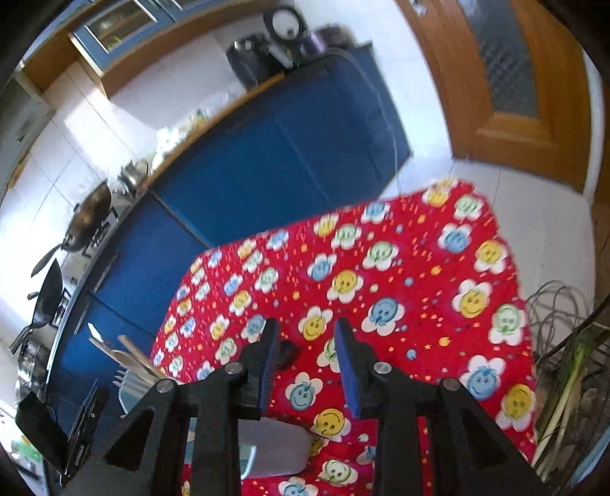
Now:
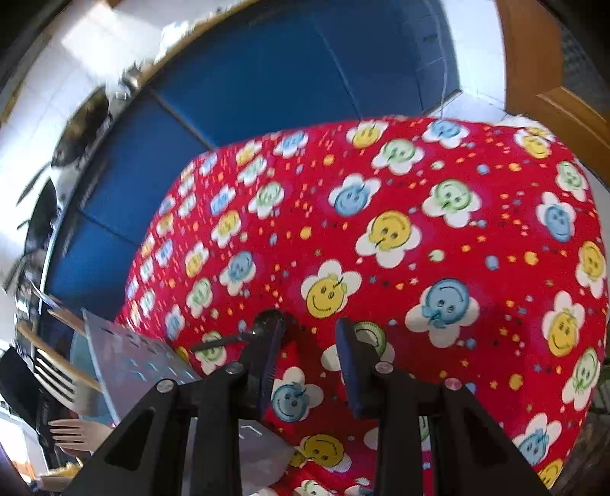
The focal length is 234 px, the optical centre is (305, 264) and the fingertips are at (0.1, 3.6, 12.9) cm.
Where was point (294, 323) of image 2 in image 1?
[297, 347]
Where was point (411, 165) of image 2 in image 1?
[354, 240]
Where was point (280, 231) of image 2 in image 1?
[280, 297]
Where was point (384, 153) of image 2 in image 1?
[337, 237]
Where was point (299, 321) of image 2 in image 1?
[300, 345]
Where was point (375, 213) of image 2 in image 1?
[335, 274]
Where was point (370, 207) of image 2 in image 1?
[332, 272]
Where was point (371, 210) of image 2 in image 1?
[333, 273]
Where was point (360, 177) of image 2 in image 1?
[324, 255]
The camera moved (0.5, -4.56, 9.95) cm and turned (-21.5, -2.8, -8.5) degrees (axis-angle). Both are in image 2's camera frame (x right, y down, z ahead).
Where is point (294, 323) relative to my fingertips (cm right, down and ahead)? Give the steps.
Same point in image 1: (297, 347)
Lens distortion: small
Without the rotation = (297, 347) rotated by (21.5, 2.8, 8.5) degrees = (304, 255)
Disparity in y = 255 - 323 = -68 px
Pixels from centre = 255 - 264 = -9 px
Depth = (focal length * move down - pixels from centre * move ahead) / disparity = (234 * (-4.56) - (-9) * 9.95) / (-68) = (-1067.04 - (-89.55)) / (-68) = -977.49 / (-68) = 14.4 cm
Right of the camera = (x - centre x) * depth / focal length = (294 - 305) * 14.4 / 234 = -0.7 cm
Down from the camera = (y - centre y) * depth / focal length = (323 - 264) * 14.4 / 234 = 3.6 cm
Offset = (right, down, depth) - fingertips = (-0.7, 3.6, 14.4) - (0.1, 3.6, 12.9) = (-0.8, 0.0, 1.5) cm
Between the fingers? maybe
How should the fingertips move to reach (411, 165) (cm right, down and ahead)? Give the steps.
Same point in image 1: (354, 240)
Lens distortion: too large to triangulate
Depth by eye ~ 15.3 cm
Right of the camera ~ 8.1 cm
Down from the camera ~ -7.6 cm
Offset = (right, down, depth) - fingertips = (8.1, -7.6, 15.3) - (0.1, 3.6, 12.9) = (8.0, -11.2, 2.4) cm
Between the fingers? no
